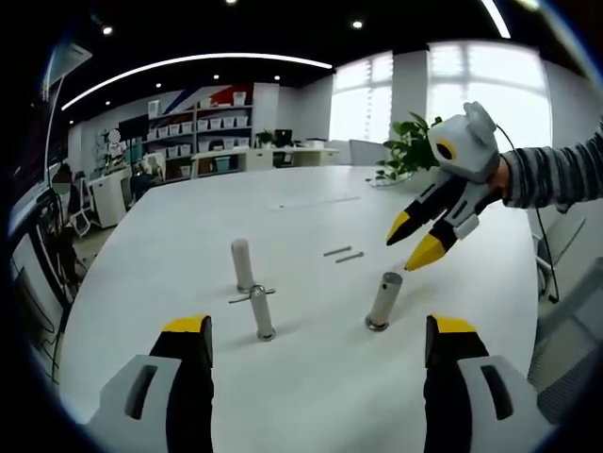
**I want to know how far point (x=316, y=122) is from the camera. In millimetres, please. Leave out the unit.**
4409

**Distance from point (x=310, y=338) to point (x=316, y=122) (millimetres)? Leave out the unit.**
5066

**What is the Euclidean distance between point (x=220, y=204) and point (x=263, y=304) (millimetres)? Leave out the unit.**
443

